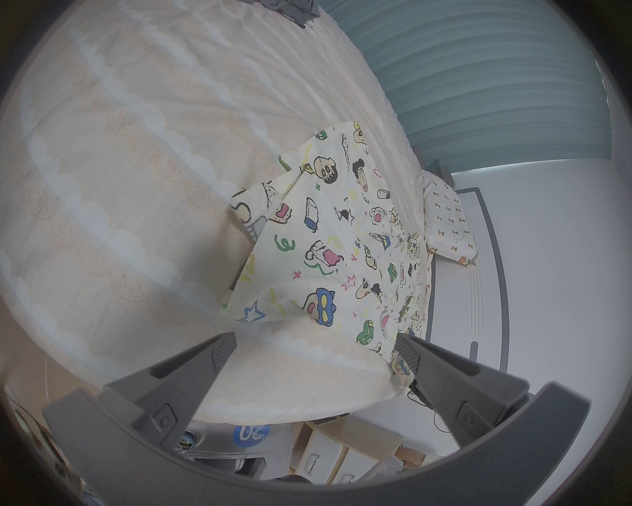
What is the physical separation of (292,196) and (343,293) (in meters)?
0.124

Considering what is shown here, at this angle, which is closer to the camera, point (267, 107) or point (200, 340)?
point (200, 340)

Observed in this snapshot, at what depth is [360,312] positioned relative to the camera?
0.229 meters

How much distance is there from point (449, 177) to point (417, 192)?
2.784 feet

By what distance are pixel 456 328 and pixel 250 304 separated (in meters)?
1.063

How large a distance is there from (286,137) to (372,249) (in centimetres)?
20.1

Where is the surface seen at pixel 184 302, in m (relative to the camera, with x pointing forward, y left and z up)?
(0.094, 0.087, -0.033)

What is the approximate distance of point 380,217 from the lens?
33.5 cm

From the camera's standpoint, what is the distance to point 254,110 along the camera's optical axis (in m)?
0.139

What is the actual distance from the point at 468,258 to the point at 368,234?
0.954 metres

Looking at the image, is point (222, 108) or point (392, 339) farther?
point (392, 339)

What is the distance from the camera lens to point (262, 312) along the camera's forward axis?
12.3 cm

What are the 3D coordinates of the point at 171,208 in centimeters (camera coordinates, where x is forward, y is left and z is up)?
(9.2, 9.6, 3.0)

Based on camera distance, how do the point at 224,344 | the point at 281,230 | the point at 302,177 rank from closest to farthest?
the point at 224,344 < the point at 281,230 < the point at 302,177

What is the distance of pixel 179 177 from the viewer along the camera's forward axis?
0.312 ft

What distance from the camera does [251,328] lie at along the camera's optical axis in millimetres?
128

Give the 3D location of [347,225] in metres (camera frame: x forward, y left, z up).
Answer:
(0.212, -0.042, 0.035)

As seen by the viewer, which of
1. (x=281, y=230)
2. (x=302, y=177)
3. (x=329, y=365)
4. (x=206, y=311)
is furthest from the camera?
(x=329, y=365)

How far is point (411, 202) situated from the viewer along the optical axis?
0.634m

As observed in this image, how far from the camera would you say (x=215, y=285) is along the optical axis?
0.365 ft

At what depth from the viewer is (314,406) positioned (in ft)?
0.564

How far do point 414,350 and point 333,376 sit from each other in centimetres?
17.6

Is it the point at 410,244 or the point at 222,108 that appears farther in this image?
the point at 410,244
